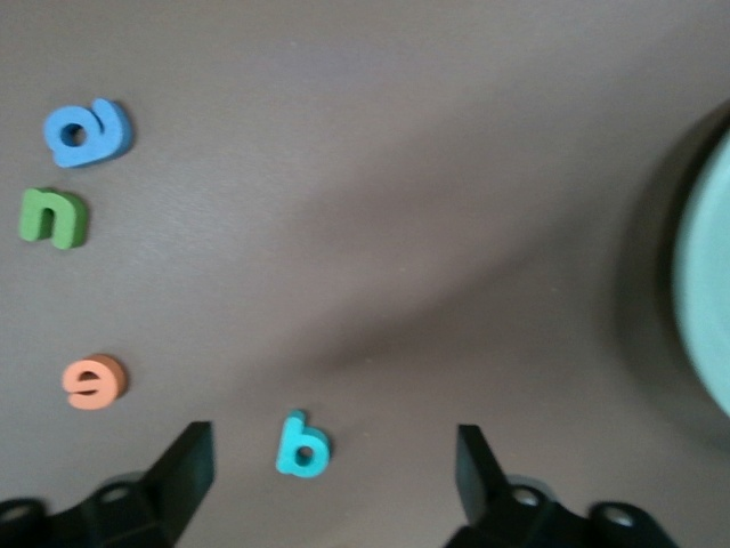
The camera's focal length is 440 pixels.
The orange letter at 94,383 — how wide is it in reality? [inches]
Side to side, the width of the orange letter at 94,383 is about 1.1 inches.
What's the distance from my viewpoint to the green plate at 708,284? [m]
The z-distance from the camera to the green plate at 708,284 is 0.200 metres.
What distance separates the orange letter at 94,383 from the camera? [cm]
In camera coordinates, the orange letter at 94,383 has a depth of 21.1 centimetres.
